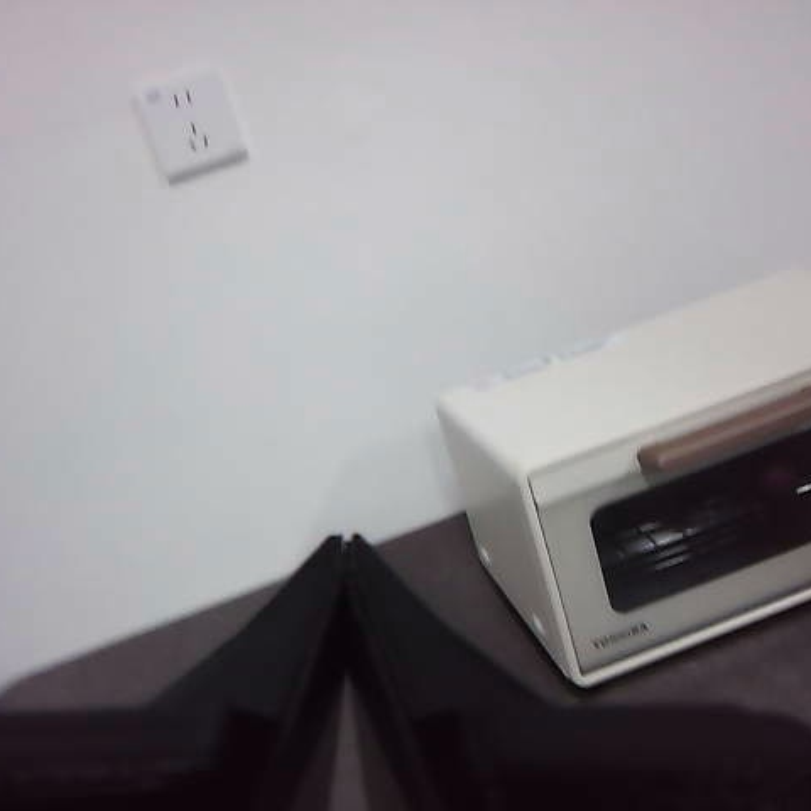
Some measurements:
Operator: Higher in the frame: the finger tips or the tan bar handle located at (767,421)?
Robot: The tan bar handle located at (767,421).
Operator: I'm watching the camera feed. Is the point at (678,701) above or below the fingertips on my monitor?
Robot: Below.
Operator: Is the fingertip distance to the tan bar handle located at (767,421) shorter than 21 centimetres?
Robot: Nope.
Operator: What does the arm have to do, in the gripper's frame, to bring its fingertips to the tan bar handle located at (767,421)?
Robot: Right: 26.5 centimetres; down: 10.7 centimetres; forward: 34.5 centimetres.
